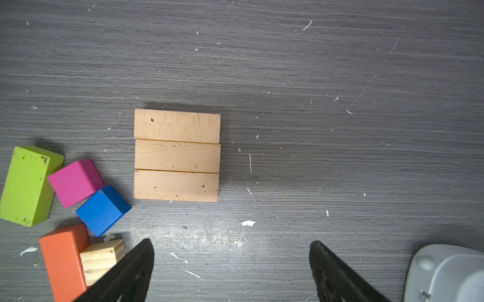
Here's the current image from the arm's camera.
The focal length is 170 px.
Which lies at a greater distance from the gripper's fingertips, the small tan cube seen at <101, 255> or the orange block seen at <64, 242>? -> the orange block
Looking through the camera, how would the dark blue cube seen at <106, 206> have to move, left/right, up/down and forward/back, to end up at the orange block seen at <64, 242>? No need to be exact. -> left 4 cm, then down 3 cm, then back 0 cm
